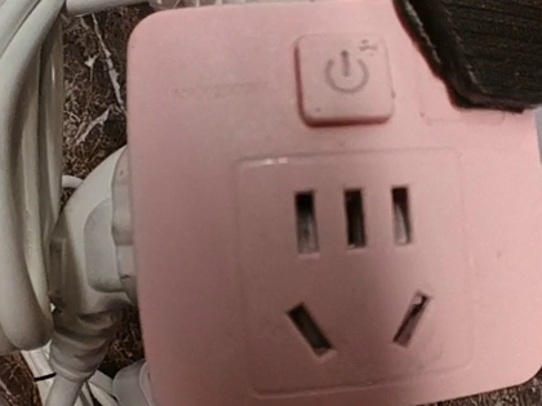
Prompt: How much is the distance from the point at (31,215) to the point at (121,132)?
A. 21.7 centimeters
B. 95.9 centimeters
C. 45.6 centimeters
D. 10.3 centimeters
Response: A. 21.7 centimeters

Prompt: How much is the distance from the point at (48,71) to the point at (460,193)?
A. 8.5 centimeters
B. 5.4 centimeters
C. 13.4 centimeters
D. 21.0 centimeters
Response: A. 8.5 centimeters

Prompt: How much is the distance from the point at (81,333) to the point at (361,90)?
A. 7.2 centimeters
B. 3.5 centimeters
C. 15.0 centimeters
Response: A. 7.2 centimeters

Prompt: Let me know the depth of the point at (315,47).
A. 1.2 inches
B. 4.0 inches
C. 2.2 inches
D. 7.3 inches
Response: C. 2.2 inches

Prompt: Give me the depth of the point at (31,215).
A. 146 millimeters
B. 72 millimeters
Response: B. 72 millimeters

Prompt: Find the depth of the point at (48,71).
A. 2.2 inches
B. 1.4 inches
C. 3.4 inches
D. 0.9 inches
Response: C. 3.4 inches

